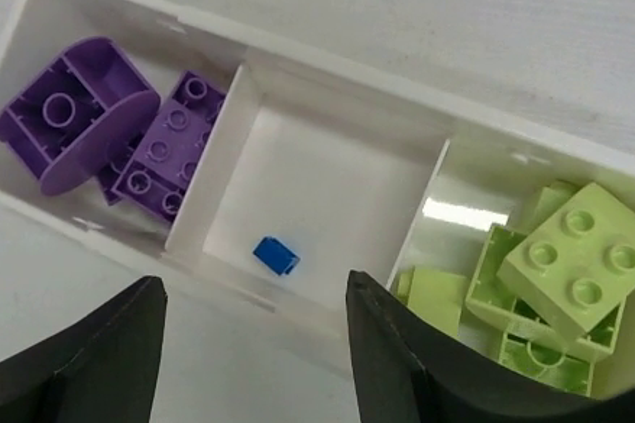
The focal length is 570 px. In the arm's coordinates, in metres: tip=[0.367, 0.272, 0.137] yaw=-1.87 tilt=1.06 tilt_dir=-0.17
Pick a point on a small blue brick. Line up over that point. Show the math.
Small blue brick: pixel (269, 251)
Where the gripper would land: (322, 295)
Offset right in the image ≈ -0.019 m
Offset up in the image ≈ 0.019 m
Image right, in the arm's axes = (cos(yaw), sin(yaw)) = (cos(-1.87), sin(-1.87)) = (-0.295, -0.956)
Image up, in the arm's axes = (-sin(yaw), cos(yaw)) = (0.956, -0.295)
Move = offset right · image right + offset up · image up = -0.019 · (-0.295, -0.956) + 0.019 · (0.956, -0.295) = (0.024, 0.013) m
New position = tip + move = (0.367, 0.272) + (0.024, 0.013) = (0.391, 0.285) m
Distance to move = √(0.024² + 0.013²) = 0.027 m
Lined up before moving (within 0.02 m)? 0.027 ≥ 0.02, so no
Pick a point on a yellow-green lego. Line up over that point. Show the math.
Yellow-green lego: pixel (576, 267)
Where the gripper would land: (322, 295)
Offset right in the image ≈ 0.088 m
Offset up in the image ≈ 0.005 m
Image right, in the arm's axes = (cos(yaw), sin(yaw)) = (cos(-1.87), sin(-1.87)) = (-0.295, -0.956)
Image up, in the arm's axes = (-sin(yaw), cos(yaw)) = (0.956, -0.295)
Move = offset right · image right + offset up · image up = 0.088 · (-0.295, -0.956) + 0.005 · (0.956, -0.295) = (-0.021, -0.086) m
New position = tip + move = (0.367, 0.272) + (-0.021, -0.086) = (0.346, 0.186) m
Distance to move = √((-0.021)² + (-0.086)²) = 0.089 m
Lined up before moving (within 0.02 m)? 0.089 ≥ 0.02, so no
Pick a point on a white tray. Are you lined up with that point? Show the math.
White tray: pixel (379, 173)
Where the gripper would land: (322, 295)
Offset right in the image ≈ 0.028 m
Offset up in the image ≈ 0.053 m
Image right, in the arm's axes = (cos(yaw), sin(yaw)) = (cos(-1.87), sin(-1.87)) = (-0.295, -0.956)
Image up, in the arm's axes = (-sin(yaw), cos(yaw)) = (0.956, -0.295)
Move = offset right · image right + offset up · image up = 0.028 · (-0.295, -0.956) + 0.053 · (0.956, -0.295) = (0.042, -0.042) m
New position = tip + move = (0.367, 0.272) + (0.042, -0.042) = (0.409, 0.230) m
Distance to move = √(0.042² + (-0.042)²) = 0.059 m
Lined up (within 0.02 m)? 0.059 ≥ 0.02, so no
